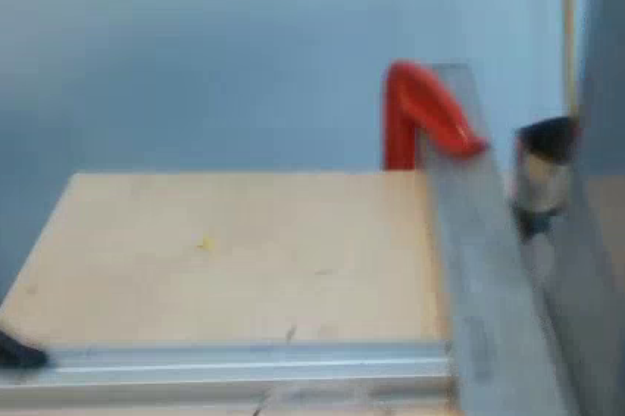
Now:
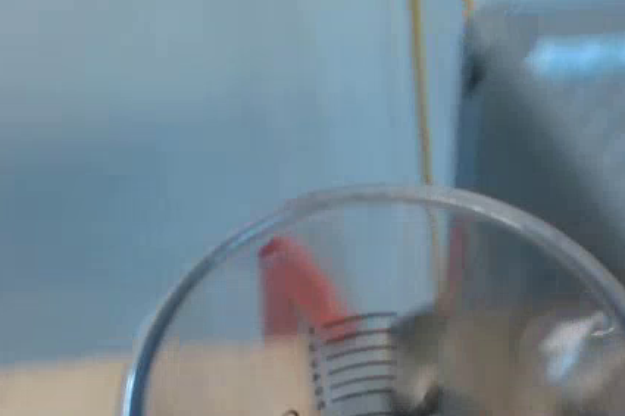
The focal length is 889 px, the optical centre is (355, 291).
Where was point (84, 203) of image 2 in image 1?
[231, 71]
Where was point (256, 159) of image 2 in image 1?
[402, 36]
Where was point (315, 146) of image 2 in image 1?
[463, 25]
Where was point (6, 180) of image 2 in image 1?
[161, 41]
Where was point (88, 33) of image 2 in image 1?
out of view
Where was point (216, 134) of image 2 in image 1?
[364, 6]
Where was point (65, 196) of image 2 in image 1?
[214, 62]
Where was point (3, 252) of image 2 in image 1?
[153, 116]
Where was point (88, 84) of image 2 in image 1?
out of view
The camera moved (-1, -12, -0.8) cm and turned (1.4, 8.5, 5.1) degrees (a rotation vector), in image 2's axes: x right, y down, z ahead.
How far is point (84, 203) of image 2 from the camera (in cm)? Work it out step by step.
Same point in image 1: (231, 71)
Lens distortion: small
Without the rotation = (231, 71) rotated by (-1.4, -8.5, -5.1) degrees = (75, 105)
Disparity in y = 105 - 203 = -98 px
Pixels from centre = 105 - 291 = -186 px
Depth = (focal length · move down - pixels from centre · move ahead) / disparity = (889 · (-12) - (-186) · (-0.8)) / (-98) = (-10668 - 148.8) / (-98) = -10816.8 / (-98) = 110.4 cm
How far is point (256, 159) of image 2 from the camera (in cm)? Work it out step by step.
Same point in image 1: (402, 36)
Lens distortion: small
Without the rotation = (402, 36) rotated by (-1.4, -8.5, -5.1) degrees = (248, 61)
Disparity in y = 61 - 159 = -98 px
Pixels from centre = 61 - 291 = -230 px
Depth = (focal length · move down - pixels from centre · move ahead) / disparity = (889 · (-12) - (-230) · (-0.8)) / (-98) = (-10668 - 184) / (-98) = -10852 / (-98) = 110.7 cm
